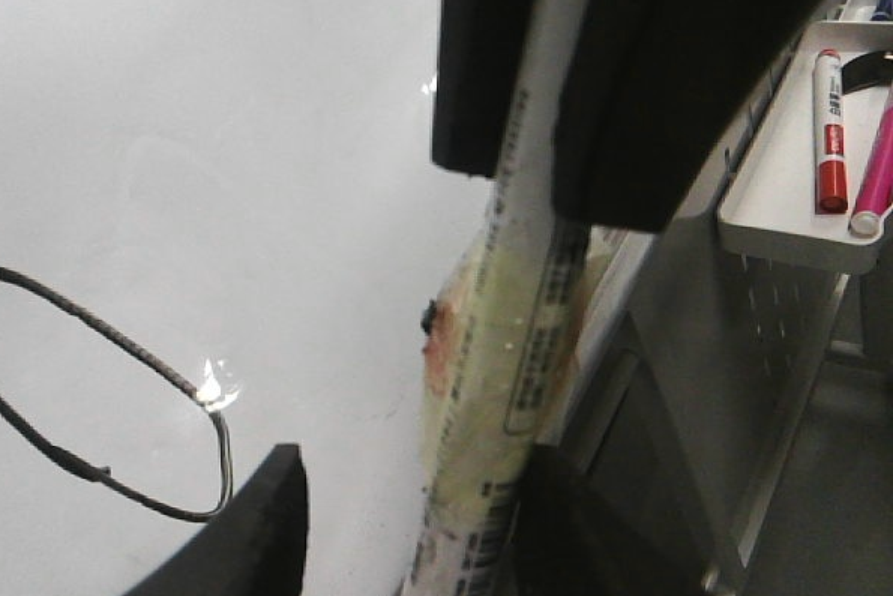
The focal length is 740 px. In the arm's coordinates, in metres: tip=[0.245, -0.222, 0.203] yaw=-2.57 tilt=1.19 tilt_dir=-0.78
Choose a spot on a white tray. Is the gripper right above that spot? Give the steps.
White tray: pixel (788, 213)
Spot straight below the gripper: (426, 514)
Gap right in the image ≈ 0.118 m
Gap up in the image ≈ 0.285 m
Image right, in the arm's axes = (cos(yaw), sin(yaw)) = (cos(-2.57), sin(-2.57)) = (-0.841, -0.541)
Image up, in the arm's axes = (-sin(yaw), cos(yaw)) = (0.541, -0.841)
Move = gap right * image right + gap up * image up = 0.118 * (-0.841, -0.541) + 0.285 * (0.541, -0.841) = (0.055, -0.304) m
Goal = tip + move = (0.245, -0.222) + (0.055, -0.304) = (0.300, -0.526) m
Length of the move = sqrt(0.055^2 + (-0.304)^2) = 0.309 m
Lined up (within 0.02 m)? 0.309 >= 0.02, so no
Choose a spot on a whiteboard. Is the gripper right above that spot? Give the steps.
Whiteboard: pixel (231, 155)
Spot straight below the gripper: (426, 514)
Gap right in the image ≈ -0.060 m
Gap up in the image ≈ 0.128 m
Image right, in the arm's axes = (cos(yaw), sin(yaw)) = (cos(-2.57), sin(-2.57)) = (-0.841, -0.541)
Image up, in the arm's axes = (-sin(yaw), cos(yaw)) = (0.541, -0.841)
Move = gap right * image right + gap up * image up = -0.060 * (-0.841, -0.541) + 0.128 * (0.541, -0.841) = (0.120, -0.075) m
Goal = tip + move = (0.245, -0.222) + (0.120, -0.075) = (0.365, -0.297) m
Length of the move = sqrt(0.120^2 + (-0.075)^2) = 0.142 m
Lined up (within 0.02 m)? 0.142 >= 0.02, so no
